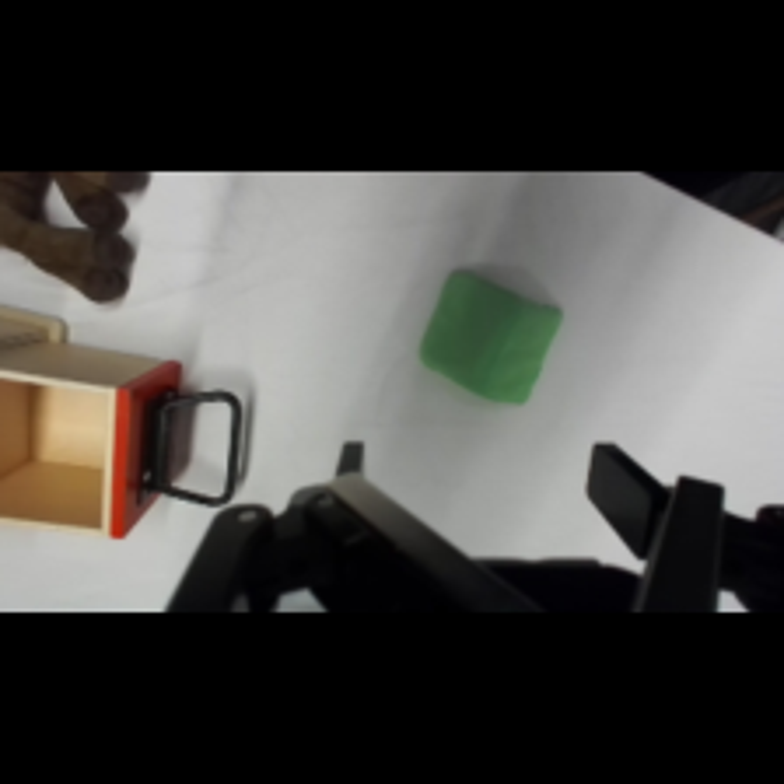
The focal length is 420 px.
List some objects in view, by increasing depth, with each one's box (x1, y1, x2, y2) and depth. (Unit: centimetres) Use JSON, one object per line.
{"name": "green cloth", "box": [420, 273, 564, 402], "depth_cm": 31.4}
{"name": "wooden drawer", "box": [0, 308, 182, 539], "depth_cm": 36.6}

